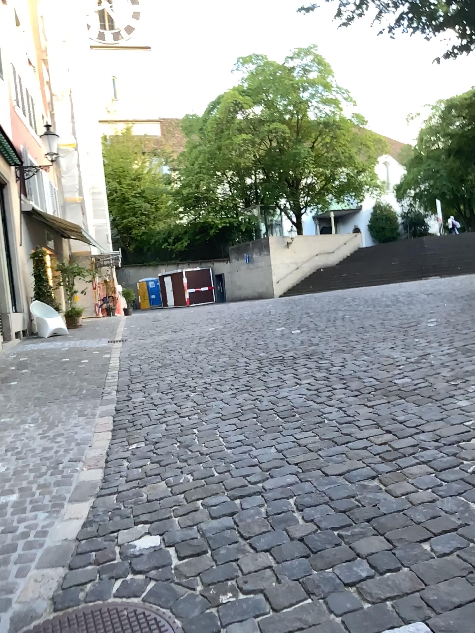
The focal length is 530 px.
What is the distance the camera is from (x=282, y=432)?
3.77 metres

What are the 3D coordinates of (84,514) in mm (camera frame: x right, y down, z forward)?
(-833, 1120, 2895)

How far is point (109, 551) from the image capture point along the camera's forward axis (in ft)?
8.14

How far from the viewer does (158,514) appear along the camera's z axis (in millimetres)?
2770

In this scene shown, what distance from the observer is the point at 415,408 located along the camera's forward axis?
3857 mm

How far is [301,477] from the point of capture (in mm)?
2953

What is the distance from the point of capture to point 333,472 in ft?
9.70

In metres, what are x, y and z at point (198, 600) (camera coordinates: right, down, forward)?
(-0.15, 1.11, 2.02)

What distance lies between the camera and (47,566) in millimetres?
2420

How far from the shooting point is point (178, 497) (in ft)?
9.64

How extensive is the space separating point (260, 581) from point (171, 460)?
155 cm

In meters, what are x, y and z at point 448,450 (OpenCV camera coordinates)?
(1.21, 0.81, 3.04)

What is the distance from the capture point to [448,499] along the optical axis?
2514 millimetres

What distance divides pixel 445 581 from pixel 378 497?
2.22 feet

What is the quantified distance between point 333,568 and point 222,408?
2.62 m
